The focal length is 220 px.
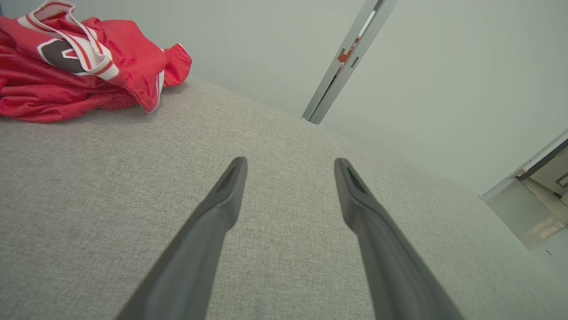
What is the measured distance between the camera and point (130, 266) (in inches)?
6.00

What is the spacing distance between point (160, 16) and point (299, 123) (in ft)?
1.724

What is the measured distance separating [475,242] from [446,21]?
24.05 inches

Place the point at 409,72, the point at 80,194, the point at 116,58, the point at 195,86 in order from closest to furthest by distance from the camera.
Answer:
1. the point at 80,194
2. the point at 116,58
3. the point at 195,86
4. the point at 409,72

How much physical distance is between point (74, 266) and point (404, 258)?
19.9 centimetres

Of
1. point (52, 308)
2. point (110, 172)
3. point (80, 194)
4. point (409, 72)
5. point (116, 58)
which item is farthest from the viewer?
point (409, 72)

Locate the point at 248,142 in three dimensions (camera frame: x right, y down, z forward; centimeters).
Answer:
(-5.0, -1.6, 30.8)

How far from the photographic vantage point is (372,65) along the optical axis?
0.687m

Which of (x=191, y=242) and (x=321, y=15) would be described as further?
(x=321, y=15)

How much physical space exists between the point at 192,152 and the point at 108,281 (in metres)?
0.142

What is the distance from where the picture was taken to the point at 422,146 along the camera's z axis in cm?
87.8

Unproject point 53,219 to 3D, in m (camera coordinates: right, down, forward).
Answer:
(-0.171, 0.049, 0.151)

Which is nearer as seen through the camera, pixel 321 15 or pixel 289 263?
pixel 289 263

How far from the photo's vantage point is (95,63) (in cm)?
20.2

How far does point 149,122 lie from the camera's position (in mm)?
260

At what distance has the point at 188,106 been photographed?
31.5 cm

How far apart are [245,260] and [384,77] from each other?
0.724 meters

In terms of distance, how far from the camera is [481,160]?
36.68 inches

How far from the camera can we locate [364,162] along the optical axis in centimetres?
42.2

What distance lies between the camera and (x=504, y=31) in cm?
62.6

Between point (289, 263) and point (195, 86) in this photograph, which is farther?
point (195, 86)

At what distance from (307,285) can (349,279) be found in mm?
49

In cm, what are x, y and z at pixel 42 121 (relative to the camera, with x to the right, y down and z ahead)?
(-23.6, -3.1, 19.9)
